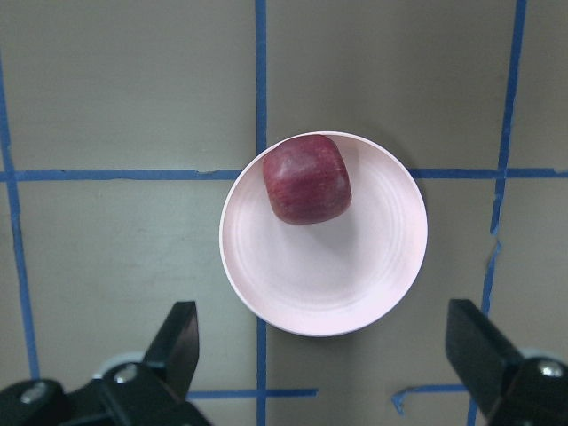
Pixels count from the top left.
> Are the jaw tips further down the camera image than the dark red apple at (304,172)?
yep
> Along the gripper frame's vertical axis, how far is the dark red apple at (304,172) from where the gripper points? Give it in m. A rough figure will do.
0.03 m up
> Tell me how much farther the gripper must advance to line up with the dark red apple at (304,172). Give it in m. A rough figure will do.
0.18 m
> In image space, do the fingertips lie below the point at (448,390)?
nope
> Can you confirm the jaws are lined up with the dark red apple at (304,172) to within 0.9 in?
nope
